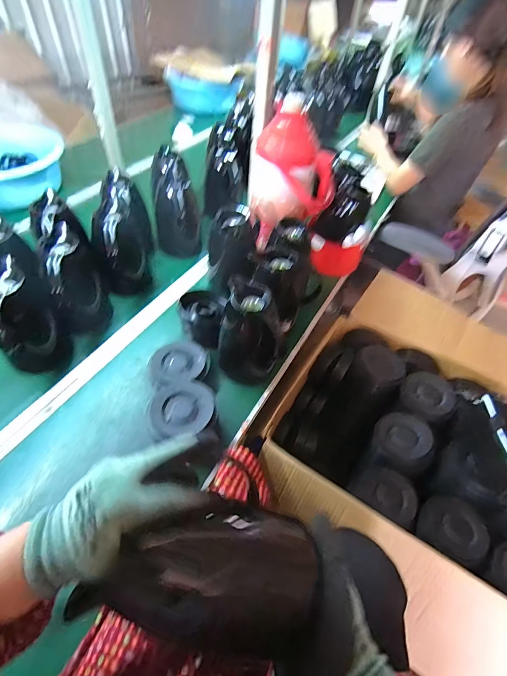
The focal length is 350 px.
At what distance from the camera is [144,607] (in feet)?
1.07

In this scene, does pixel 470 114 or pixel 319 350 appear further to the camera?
pixel 470 114

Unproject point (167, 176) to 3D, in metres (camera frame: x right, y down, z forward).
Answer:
(-0.232, -0.439, 0.947)

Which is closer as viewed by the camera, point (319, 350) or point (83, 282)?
point (83, 282)

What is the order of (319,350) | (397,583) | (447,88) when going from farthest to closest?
(447,88), (319,350), (397,583)

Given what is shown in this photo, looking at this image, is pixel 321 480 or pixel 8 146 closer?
pixel 321 480

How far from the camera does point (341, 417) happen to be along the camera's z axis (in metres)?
0.89

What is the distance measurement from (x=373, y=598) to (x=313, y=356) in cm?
51.7

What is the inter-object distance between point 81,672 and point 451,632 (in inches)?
22.99

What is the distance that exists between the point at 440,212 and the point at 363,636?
1.42 metres

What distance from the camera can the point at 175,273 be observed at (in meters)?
0.99

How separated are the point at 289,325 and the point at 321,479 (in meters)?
0.33

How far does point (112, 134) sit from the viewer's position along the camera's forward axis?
3.945 ft

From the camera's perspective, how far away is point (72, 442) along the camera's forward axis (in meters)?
0.64

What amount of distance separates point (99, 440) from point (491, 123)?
4.768ft

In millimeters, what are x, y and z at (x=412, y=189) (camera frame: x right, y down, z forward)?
(597, -556, 1308)

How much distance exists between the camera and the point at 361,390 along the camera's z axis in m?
0.88

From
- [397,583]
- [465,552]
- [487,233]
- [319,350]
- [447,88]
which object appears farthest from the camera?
[447,88]

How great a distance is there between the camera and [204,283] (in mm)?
952

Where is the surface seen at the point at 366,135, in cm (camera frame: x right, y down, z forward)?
(49.0, -87.6, 150.8)

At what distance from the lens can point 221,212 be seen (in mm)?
808

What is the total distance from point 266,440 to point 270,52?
853mm

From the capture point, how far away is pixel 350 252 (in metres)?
0.96
